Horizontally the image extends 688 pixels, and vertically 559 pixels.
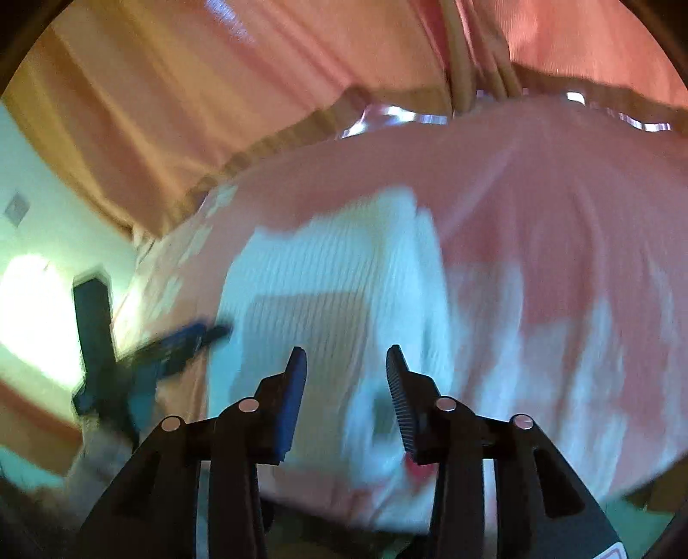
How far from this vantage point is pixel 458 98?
1.122ft

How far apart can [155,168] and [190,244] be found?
0.28 metres

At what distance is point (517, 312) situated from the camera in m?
0.18

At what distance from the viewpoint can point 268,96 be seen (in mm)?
440

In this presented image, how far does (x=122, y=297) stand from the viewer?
65.3cm

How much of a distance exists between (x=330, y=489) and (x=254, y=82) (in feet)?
2.21

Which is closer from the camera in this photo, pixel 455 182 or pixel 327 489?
pixel 327 489

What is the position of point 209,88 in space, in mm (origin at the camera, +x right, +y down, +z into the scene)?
(-300, -444, 400)

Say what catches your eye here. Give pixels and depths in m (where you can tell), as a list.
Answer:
- pale wall [38, 241]
- small red tag [415, 471]: 0.148 m

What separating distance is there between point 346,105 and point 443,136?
0.816 ft

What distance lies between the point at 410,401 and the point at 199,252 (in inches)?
21.34

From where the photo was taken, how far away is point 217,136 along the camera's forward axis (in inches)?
20.02

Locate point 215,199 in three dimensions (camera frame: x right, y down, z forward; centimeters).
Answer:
(-34.7, -23.8, 61.8)

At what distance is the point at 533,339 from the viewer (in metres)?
0.16

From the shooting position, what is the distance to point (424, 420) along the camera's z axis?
0.233 feet

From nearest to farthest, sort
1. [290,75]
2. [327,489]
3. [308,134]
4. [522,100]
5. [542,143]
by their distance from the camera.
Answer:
1. [327,489]
2. [542,143]
3. [522,100]
4. [290,75]
5. [308,134]

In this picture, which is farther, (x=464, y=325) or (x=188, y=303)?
(x=188, y=303)

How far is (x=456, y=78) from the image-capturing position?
1.047ft
